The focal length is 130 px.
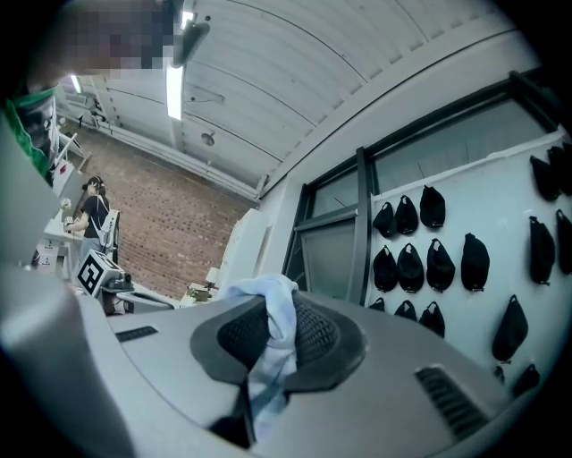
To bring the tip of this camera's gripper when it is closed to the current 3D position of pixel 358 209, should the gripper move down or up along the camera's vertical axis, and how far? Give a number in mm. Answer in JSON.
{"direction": "up", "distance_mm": 162}

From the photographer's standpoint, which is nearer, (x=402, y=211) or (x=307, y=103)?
(x=402, y=211)

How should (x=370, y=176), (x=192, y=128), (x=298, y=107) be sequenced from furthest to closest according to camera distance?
(x=192, y=128)
(x=298, y=107)
(x=370, y=176)

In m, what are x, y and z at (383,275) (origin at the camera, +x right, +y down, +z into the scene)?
(0.594, 0.301, 0.665)

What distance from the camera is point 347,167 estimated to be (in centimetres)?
141.6

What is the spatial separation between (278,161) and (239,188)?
0.838 m

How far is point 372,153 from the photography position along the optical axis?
1.127 m

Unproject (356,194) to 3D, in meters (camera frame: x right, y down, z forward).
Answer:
(0.743, -0.303, 1.268)

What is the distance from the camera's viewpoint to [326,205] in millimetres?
1636

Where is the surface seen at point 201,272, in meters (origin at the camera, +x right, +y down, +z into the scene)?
(-1.382, 0.815, 2.015)

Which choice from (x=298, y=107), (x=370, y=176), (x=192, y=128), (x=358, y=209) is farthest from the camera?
(x=192, y=128)

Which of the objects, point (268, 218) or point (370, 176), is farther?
point (268, 218)

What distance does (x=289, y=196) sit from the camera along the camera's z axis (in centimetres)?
178.8

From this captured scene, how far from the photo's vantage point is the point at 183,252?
6.350ft

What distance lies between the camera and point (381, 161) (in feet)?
3.603

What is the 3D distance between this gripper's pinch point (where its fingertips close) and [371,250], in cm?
92.2

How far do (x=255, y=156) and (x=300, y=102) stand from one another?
1.128 meters

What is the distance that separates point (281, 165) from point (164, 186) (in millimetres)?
2119

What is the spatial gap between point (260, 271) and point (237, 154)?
6.247 ft

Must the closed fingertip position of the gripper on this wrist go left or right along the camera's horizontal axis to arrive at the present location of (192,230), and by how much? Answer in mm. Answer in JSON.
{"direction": "left", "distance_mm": 1552}

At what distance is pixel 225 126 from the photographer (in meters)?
1.594

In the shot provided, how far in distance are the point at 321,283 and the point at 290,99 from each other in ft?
6.463

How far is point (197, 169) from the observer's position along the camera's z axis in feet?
6.616

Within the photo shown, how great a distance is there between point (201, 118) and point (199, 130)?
24.7 cm

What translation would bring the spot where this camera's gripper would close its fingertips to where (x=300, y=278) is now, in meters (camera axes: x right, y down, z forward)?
(0.215, 0.598, 1.438)

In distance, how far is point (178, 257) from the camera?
1.876 meters
